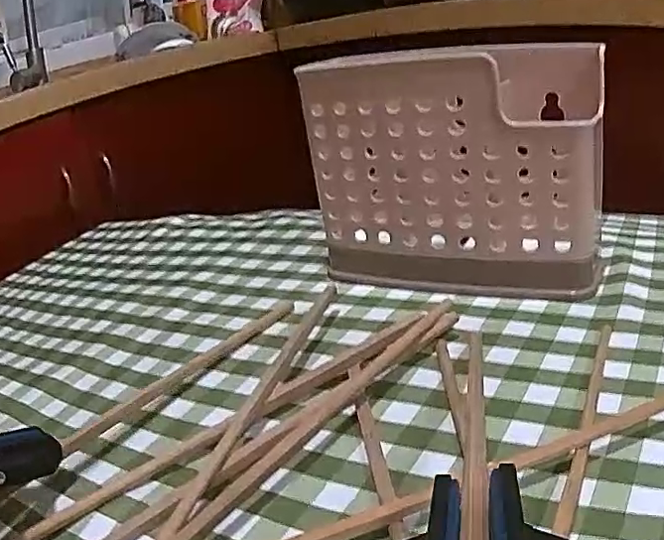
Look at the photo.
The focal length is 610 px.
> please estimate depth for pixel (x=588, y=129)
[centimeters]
About 29.9 centimeters
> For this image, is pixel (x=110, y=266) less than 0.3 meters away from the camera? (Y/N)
N
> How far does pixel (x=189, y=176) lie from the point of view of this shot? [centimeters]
About 97.6 centimeters
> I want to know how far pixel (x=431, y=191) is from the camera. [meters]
About 0.355 meters
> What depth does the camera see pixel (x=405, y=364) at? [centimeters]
About 30.7 centimeters
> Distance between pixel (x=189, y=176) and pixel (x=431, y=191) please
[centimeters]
About 69.6 centimeters
